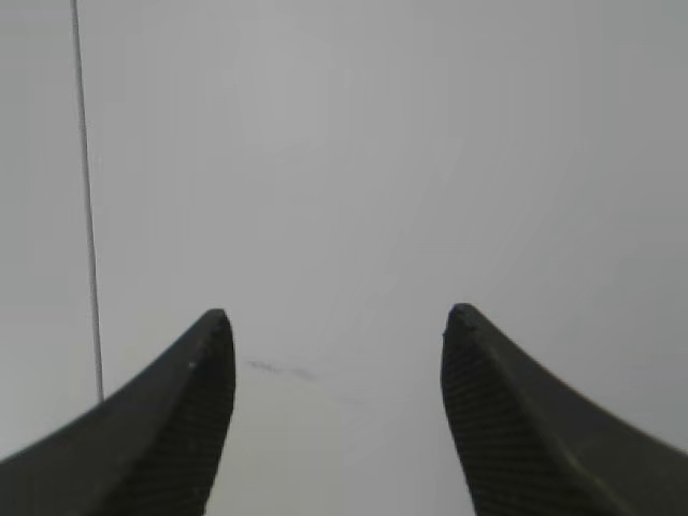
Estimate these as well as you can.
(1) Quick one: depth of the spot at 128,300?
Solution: About 13.5 in.
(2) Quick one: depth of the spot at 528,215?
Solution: About 9.6 in.
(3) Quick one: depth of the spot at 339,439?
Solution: About 11.3 in.
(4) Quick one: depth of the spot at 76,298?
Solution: About 14.2 in.
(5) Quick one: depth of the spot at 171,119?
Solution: About 12.1 in.
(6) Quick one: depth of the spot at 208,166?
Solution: About 11.8 in.
